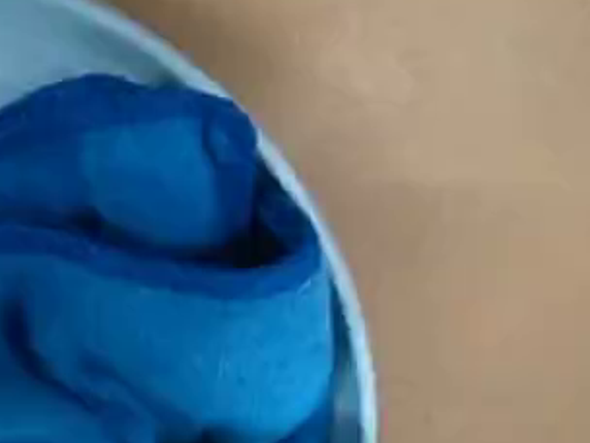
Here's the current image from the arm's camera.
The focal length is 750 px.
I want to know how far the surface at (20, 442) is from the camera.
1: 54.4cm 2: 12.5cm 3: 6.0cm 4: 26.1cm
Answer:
2
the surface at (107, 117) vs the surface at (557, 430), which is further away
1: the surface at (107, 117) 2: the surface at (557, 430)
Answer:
2
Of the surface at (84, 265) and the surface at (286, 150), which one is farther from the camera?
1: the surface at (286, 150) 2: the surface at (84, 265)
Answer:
1
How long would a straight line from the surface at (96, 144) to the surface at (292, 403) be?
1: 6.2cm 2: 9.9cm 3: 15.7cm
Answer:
1
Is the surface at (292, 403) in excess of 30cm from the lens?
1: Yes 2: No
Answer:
2
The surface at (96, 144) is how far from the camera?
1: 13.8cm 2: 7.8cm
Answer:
1
